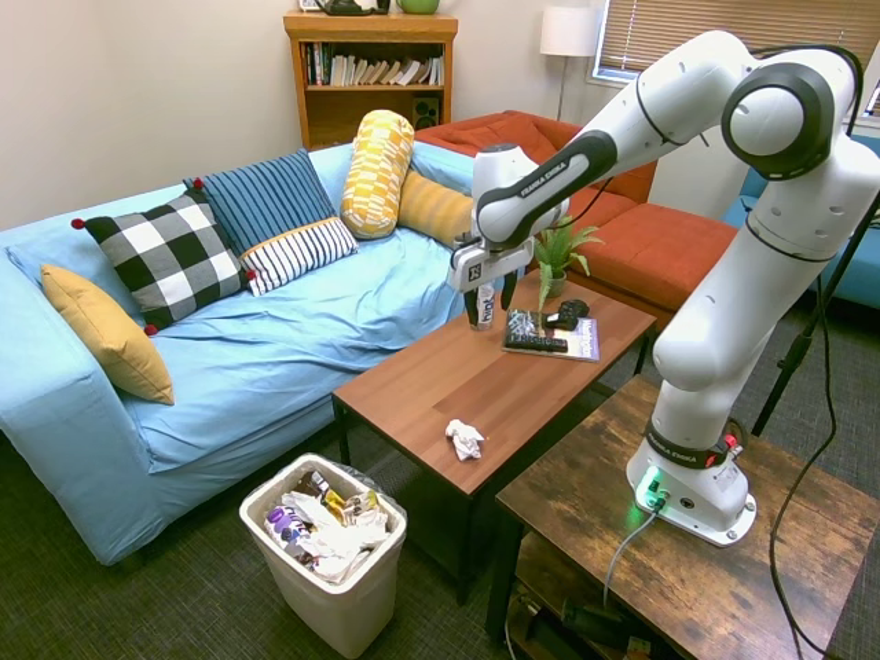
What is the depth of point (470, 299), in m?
1.078
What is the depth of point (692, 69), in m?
0.653
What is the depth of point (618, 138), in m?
0.730
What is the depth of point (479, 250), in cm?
101.1
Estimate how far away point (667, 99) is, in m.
0.681
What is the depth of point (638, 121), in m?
0.714
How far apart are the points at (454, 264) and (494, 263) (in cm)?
9.2
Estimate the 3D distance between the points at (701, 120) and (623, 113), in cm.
9.6
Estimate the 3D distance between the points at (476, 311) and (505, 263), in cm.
11.0
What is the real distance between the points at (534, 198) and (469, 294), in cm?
30.2
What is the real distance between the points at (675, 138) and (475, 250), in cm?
39.1
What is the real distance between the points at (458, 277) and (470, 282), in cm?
3.2
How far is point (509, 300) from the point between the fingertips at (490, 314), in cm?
5.0
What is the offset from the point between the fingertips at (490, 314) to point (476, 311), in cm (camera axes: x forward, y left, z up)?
-5.3, 3.2, 0.4
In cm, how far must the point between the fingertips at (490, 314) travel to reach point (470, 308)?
6.4
